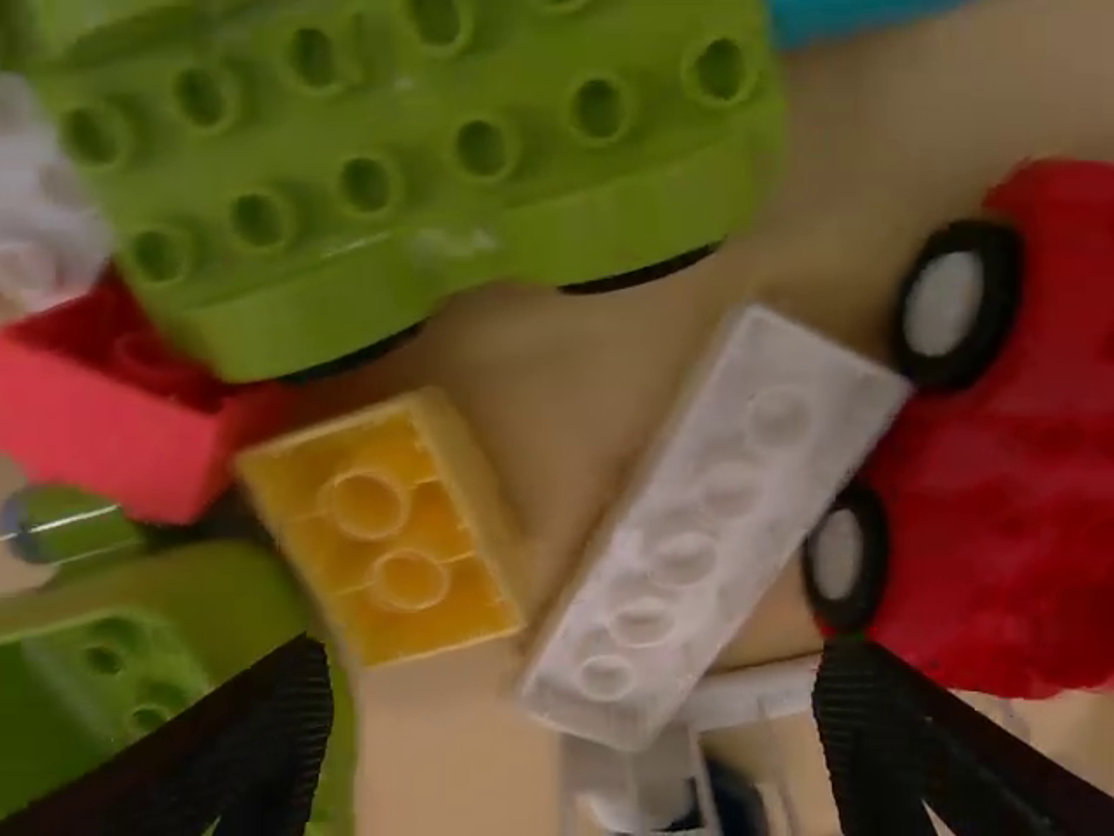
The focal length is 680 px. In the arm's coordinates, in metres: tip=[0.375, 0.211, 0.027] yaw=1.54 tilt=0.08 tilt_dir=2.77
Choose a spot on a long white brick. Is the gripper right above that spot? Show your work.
Long white brick: at (705, 525)
Spot straight below the gripper: (568, 501)
Offset right in the picture ≈ 0.026 m
Offset up in the picture ≈ 0.003 m
Picture right, in the arm's axes = (cos(yaw), sin(yaw)) = (cos(1.54), sin(1.54)) = (0.031, 1.000)
Picture up, in the arm's axes = (-sin(yaw), cos(yaw)) = (-1.000, 0.031)
Move = offset right × picture right + offset up × picture up = 0.026 × (0.031, 1.000) + 0.003 × (-1.000, 0.031) = (-0.002, 0.026) m
Target = tip + move = (0.375, 0.211) + (-0.002, 0.026) = (0.373, 0.237) m
Distance to move = √((-0.002)² + 0.026²) = 0.026 m
Lined up (within 0.02 m)? 0.026 ≥ 0.02, so no
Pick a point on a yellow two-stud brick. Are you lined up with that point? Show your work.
Yellow two-stud brick: at (387, 525)
Spot straight below the gripper: (568, 501)
Offset right in the picture ≈ -0.031 m
Offset up in the picture ≈ 0.008 m, ignoring height (the point only appears below the landing spot because of the viewpoint)
Picture right, in the arm's axes = (cos(yaw), sin(yaw)) = (cos(1.54), sin(1.54)) = (0.031, 1.000)
Picture up, in the arm's axes = (-sin(yaw), cos(yaw)) = (-1.000, 0.031)
Move = offset right × picture right + offset up × picture up = -0.031 × (0.031, 1.000) + 0.008 × (-1.000, 0.031) = (-0.009, -0.031) m
Target = tip + move = (0.375, 0.211) + (-0.009, -0.031) = (0.366, 0.180) m
Distance to move = √((-0.009)² + (-0.031)²) = 0.032 m
Lined up (within 0.02 m)? 0.032 ≥ 0.02, so no
